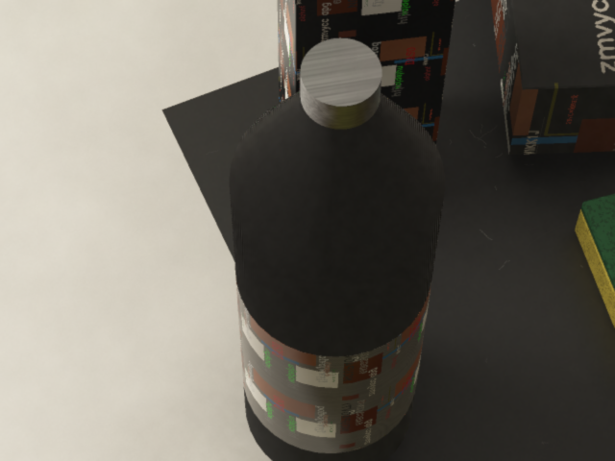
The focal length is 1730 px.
How far from the camera would you say the bottle at (x=333, y=261) is?
Options: 0.148 m | 0.318 m | 1.457 m | 0.680 m
Answer: 0.680 m
Is pixel (x=552, y=206) nearer the camera than pixel (x=345, y=367), or is it the reverse?
Options: pixel (x=345, y=367) | pixel (x=552, y=206)
Answer: pixel (x=345, y=367)
What distance separates pixel (x=220, y=14) from the camera?
Options: 2.171 m | 1.494 m | 1.028 m
Answer: 1.028 m
Using depth, how far is the bottle at (x=333, y=261) from pixel (x=69, y=141)?
Options: 1.159 m | 0.632 m | 0.344 m
Answer: 0.344 m
What's the range from the camera to pixel (x=578, y=67)?
Options: 0.439 m | 4.134 m | 0.928 m | 1.958 m
Answer: 0.928 m
